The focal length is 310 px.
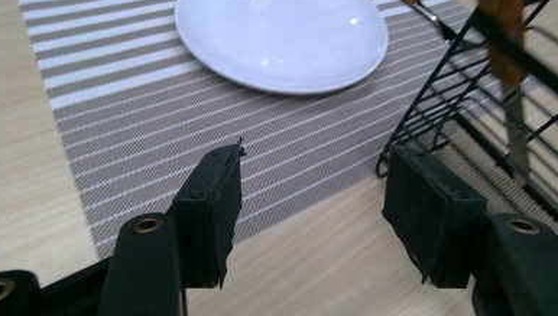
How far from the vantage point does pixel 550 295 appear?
0.049 m

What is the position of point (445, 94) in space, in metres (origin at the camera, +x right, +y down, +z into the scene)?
(0.158, -0.060, 0.290)

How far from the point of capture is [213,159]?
9.4 cm

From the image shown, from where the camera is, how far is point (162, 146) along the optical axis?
227 mm

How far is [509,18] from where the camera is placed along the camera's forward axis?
4.53 inches

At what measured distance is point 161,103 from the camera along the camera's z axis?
247mm

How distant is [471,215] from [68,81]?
0.933ft

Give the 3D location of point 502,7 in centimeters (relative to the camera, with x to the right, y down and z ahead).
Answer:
(8.4, -5.6, 11.3)

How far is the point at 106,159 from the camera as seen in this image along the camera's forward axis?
21.6cm

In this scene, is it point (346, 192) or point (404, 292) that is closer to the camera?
point (404, 292)

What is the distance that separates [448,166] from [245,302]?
0.603 feet

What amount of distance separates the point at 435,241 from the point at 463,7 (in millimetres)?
412

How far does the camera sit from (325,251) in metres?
0.199

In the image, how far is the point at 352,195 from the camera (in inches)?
8.76

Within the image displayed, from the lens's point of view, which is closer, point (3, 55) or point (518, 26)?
point (518, 26)

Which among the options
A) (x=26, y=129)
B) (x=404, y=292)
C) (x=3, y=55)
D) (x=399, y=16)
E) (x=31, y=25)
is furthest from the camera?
(x=399, y=16)

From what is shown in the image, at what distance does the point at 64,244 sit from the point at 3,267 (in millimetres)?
29

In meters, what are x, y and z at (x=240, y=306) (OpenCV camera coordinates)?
(-0.021, 0.084, 0.178)

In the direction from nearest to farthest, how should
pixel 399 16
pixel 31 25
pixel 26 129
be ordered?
pixel 26 129 < pixel 31 25 < pixel 399 16

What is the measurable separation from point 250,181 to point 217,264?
14.2 centimetres

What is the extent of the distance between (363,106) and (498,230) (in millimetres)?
216

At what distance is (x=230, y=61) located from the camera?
0.890ft
